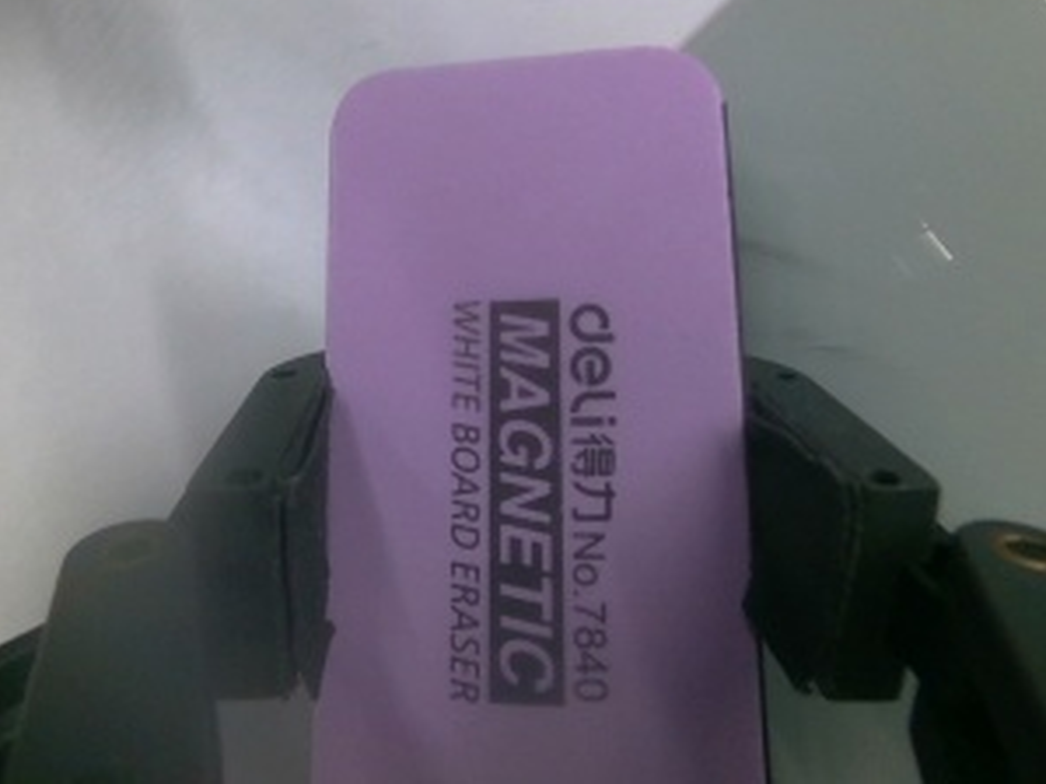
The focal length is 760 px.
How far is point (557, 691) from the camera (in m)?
0.07
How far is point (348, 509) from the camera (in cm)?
8.1
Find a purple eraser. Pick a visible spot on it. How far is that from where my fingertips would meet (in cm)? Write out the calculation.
Where the fingertips would meet: pixel (517, 407), depth ~ 11.2 cm
Purple eraser: pixel (543, 652), depth ~ 7.5 cm
Ahead = object depth - fingertip depth = 7.5 - 11.2 = -3.7 cm
Right of the fingertips ~ 0.0 cm
Down from the fingertips ~ 2.2 cm
Straight-line distance = sqrt(ahead**2 + right**2 + down**2) = sqrt((-3.7)**2 + 0.0**2 + 2.2**2) = 4.3 cm
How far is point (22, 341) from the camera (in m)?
0.14
